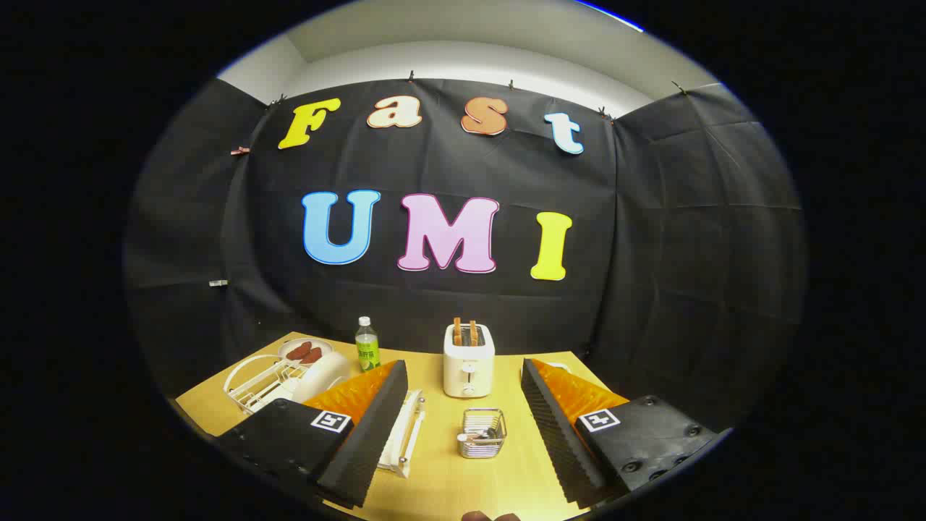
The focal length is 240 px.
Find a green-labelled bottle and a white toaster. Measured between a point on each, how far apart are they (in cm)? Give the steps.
Green-labelled bottle: at (366, 345), depth ≈ 54.4 cm
White toaster: at (469, 359), depth ≈ 50.4 cm
Difference across the image ≈ 26.6 cm
Depth difference = 54.4 − 50.4 = 4.0 cm
Distance = √(difference across the image² + depth difference²) = √(26.6² + 4.0²) = 26.9 cm
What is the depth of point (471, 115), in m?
0.810
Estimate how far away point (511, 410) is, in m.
0.483
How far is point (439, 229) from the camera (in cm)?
81.7
